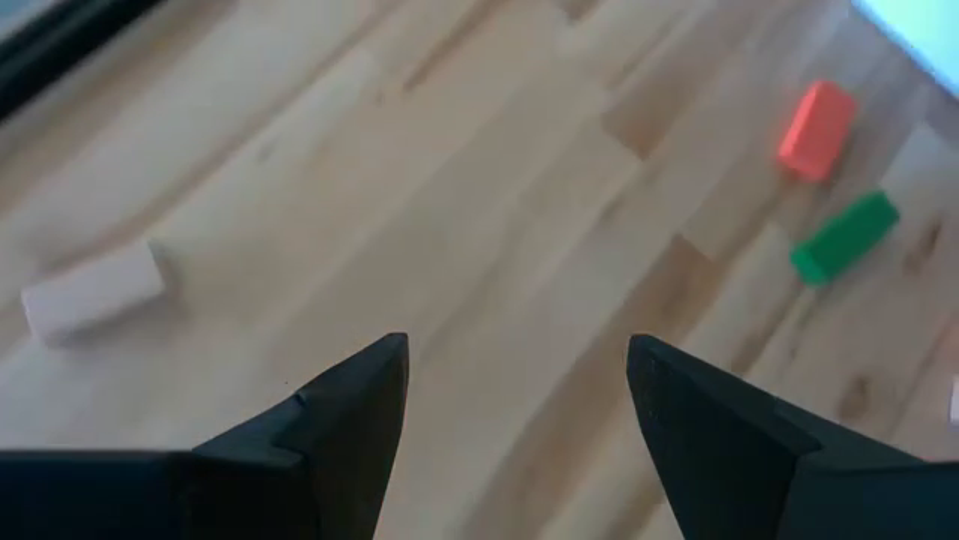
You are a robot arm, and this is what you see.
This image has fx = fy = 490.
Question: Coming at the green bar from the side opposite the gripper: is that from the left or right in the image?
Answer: right

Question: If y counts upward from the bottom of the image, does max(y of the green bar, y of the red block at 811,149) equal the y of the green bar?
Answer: no

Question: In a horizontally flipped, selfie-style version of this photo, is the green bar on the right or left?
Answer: left

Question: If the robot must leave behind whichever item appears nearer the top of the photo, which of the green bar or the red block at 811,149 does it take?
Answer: the green bar

